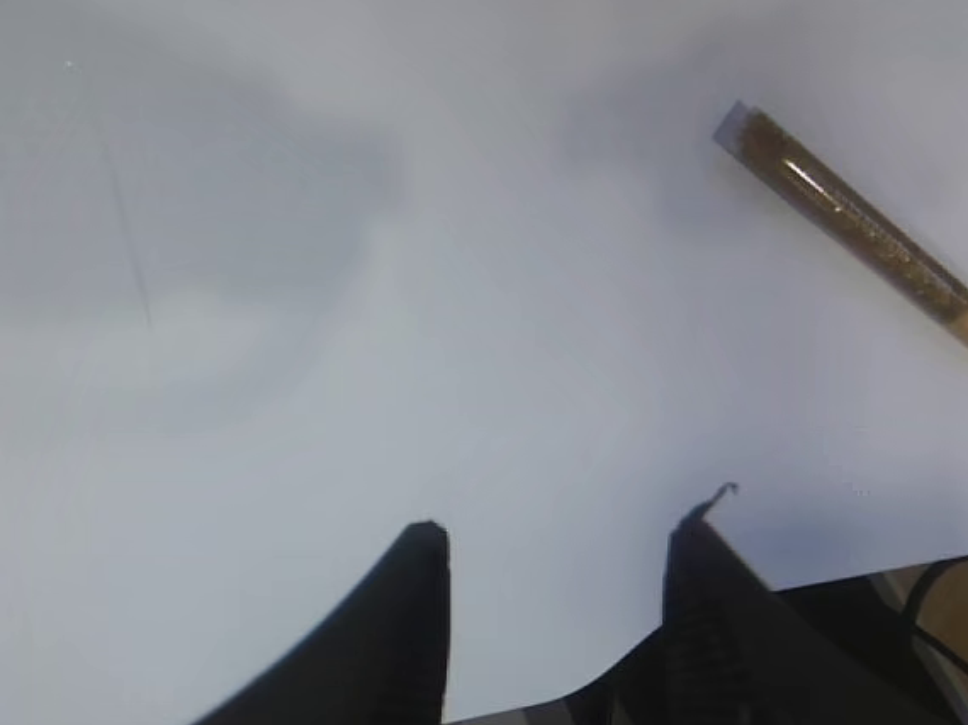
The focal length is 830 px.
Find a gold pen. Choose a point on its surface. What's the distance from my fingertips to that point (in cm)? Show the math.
Where the fingertips would meet: at (559, 578), depth ≈ 12.0 cm
Gold pen: at (870, 236), depth ≈ 26.6 cm
Ahead = object depth - fingertip depth = 26.6 - 12.0 = 14.6 cm
Right of the fingertips ≈ 10.1 cm
Down from the fingertips ≈ -7.0 cm
Distance = √(ahead² + right² + down²) = √(14.6² + 10.1² + (-7.0)²) = 19.1 cm
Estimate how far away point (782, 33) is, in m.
0.258
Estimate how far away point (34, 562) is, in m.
0.246
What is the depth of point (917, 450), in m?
0.298
